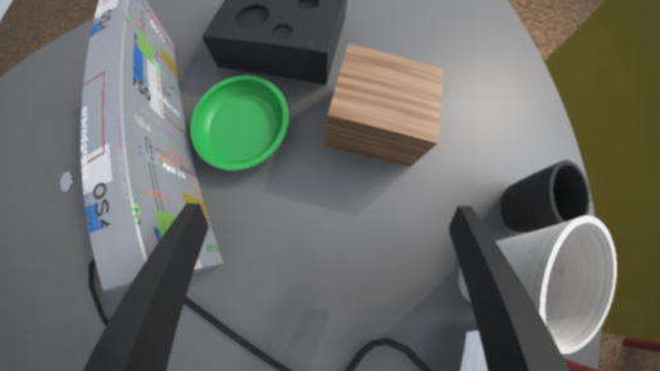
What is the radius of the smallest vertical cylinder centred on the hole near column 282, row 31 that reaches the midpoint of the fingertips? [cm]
13

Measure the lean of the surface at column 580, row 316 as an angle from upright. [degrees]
6

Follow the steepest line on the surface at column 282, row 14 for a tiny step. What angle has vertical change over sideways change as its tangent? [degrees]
0

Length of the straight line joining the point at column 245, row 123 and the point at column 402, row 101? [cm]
11

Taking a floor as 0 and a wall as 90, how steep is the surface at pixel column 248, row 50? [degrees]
90

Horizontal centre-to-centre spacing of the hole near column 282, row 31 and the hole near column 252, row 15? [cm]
3

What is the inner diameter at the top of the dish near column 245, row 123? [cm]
6

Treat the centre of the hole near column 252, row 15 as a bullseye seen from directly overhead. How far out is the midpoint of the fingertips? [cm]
15

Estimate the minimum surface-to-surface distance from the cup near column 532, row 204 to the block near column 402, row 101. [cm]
8

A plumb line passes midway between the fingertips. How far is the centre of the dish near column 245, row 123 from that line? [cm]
9

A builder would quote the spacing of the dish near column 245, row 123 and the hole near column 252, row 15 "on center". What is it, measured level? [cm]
7

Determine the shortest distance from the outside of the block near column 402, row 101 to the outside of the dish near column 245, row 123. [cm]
3

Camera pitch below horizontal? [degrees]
79

